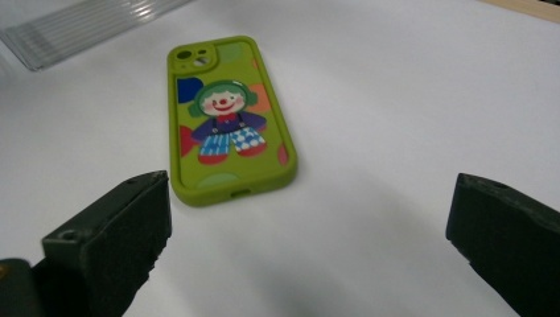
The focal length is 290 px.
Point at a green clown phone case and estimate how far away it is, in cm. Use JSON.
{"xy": [234, 156], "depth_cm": 17.4}
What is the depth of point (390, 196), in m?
0.166
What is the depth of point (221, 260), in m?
0.149
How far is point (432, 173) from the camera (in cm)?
17.3
